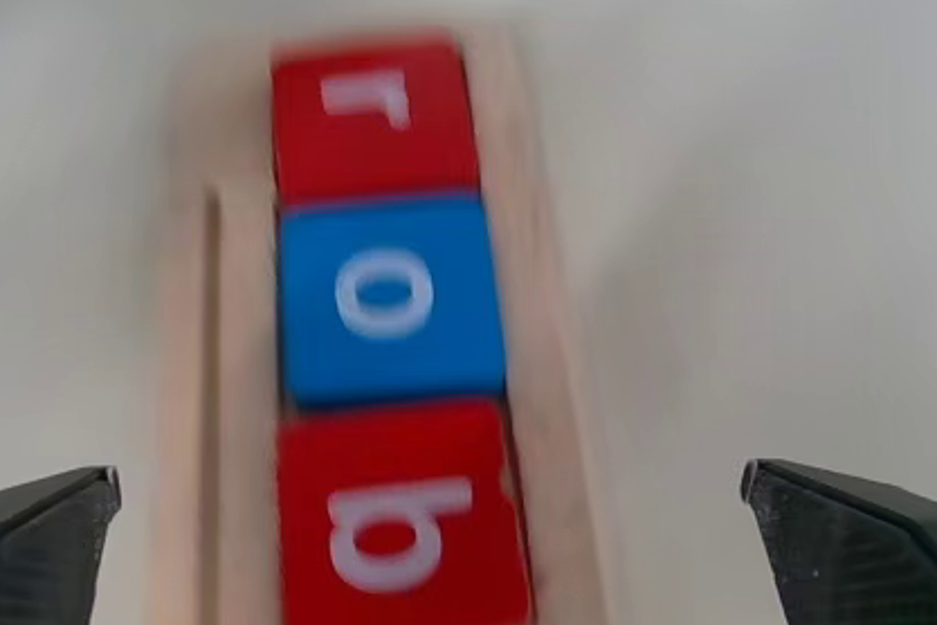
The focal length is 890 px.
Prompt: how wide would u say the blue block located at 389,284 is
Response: 31mm.

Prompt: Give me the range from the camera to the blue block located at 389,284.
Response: 129mm.

